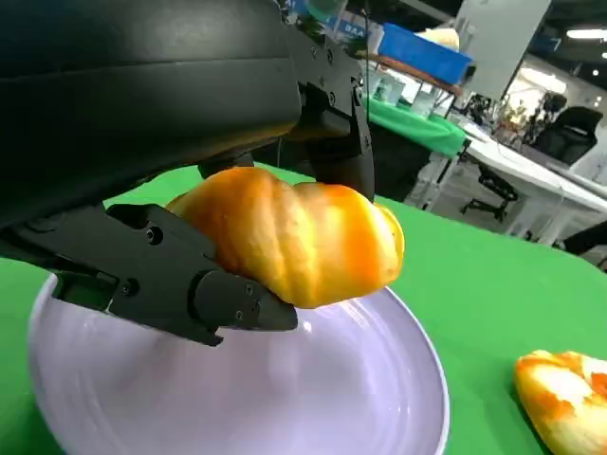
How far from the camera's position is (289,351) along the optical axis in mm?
202

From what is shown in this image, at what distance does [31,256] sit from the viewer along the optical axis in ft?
0.230

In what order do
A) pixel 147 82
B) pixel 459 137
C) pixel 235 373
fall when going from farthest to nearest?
pixel 459 137, pixel 235 373, pixel 147 82

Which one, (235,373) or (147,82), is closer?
(147,82)

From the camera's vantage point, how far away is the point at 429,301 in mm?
312

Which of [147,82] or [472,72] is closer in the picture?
[147,82]

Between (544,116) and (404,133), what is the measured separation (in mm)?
4974

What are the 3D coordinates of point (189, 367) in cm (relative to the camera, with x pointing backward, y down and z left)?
(-17.0, 6.4, 5.5)

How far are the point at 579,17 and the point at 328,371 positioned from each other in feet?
20.586

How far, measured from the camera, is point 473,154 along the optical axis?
1029 mm

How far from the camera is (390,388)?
19.8 centimetres

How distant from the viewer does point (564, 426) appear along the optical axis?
196mm

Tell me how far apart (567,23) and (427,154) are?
5.465 m

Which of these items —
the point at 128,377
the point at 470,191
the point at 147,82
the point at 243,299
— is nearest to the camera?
the point at 147,82

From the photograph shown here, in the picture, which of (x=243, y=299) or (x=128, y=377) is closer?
(x=243, y=299)

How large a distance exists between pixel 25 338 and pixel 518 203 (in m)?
1.256

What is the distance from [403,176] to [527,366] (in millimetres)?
774

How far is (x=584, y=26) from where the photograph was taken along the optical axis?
469.4 cm

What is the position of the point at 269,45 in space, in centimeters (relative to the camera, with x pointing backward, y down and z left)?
(-8.2, -4.1, 0.8)

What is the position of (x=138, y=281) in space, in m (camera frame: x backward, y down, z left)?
(-0.082, 0.012, 0.037)

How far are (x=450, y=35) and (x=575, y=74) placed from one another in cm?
515.9

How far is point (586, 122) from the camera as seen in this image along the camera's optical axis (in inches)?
117.95

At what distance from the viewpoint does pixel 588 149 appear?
301.5cm
